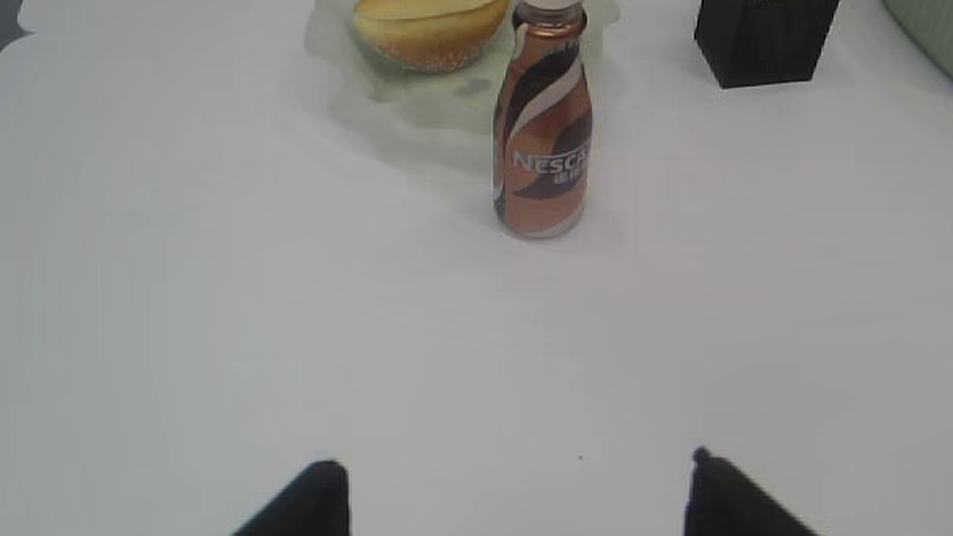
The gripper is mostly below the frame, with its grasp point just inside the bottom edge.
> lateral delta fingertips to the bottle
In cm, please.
right: 1.7
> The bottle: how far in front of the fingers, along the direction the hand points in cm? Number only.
32.5
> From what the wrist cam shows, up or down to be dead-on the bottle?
up
